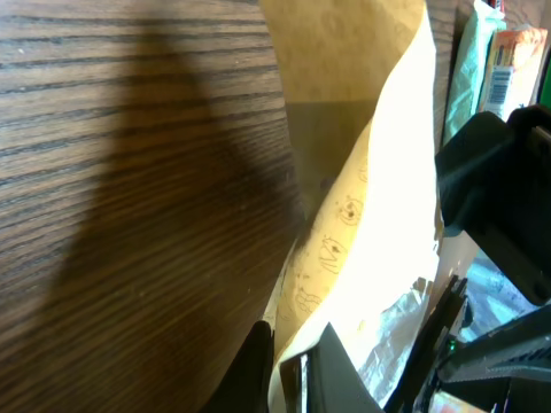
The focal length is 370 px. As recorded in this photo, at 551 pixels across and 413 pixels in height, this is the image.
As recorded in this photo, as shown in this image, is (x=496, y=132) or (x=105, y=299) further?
(x=496, y=132)

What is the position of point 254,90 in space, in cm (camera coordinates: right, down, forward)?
(-0.7, -4.1, 13.1)

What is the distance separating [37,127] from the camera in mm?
81

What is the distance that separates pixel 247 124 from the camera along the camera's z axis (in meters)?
0.13

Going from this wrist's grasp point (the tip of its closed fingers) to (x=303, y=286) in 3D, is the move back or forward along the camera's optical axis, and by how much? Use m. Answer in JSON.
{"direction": "back", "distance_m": 0.017}

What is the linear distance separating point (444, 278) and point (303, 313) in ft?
1.55

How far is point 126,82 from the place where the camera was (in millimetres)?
94

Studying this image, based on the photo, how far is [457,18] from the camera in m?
0.29

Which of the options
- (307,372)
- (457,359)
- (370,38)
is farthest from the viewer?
(457,359)

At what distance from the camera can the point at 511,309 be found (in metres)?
0.93

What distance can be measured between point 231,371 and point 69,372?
5.8 cm

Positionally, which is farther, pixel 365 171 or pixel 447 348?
pixel 447 348

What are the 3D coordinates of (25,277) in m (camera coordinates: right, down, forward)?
(-0.057, 0.016, 0.086)

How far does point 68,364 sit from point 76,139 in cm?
5.9

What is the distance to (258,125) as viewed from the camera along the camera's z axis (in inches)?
5.37

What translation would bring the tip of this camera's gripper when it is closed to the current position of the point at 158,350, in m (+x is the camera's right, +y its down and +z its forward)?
(-0.040, 0.013, 0.028)

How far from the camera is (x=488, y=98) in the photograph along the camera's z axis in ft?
1.00

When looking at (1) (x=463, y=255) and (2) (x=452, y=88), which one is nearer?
(2) (x=452, y=88)

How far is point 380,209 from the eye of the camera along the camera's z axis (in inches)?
3.17

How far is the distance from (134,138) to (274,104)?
0.06 metres

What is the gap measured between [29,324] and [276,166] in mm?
95

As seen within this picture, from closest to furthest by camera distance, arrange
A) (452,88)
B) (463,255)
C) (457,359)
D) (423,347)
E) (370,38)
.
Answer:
(370,38) → (457,359) → (452,88) → (423,347) → (463,255)

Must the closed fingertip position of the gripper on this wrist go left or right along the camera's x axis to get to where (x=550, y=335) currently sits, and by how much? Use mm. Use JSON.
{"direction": "right", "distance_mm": 83}

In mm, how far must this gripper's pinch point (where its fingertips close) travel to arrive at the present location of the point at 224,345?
63

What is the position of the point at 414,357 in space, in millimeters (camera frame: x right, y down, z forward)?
(158, 171, 417)

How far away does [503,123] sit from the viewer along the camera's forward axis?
15.7 cm

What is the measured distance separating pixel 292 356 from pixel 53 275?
0.06 m
